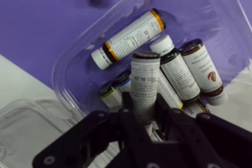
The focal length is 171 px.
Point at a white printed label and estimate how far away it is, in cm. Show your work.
Location: (145, 79)
Endpoints: (131, 90), (157, 90)
Size in the image = 157 − 131 = 26 px
True size ≈ 2.2 cm
Depth = focal length × true size / size in the image = 171 × 2.2 / 26 = 14.5 cm
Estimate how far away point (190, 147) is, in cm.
8.5
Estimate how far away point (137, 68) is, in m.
0.143
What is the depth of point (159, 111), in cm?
15.0
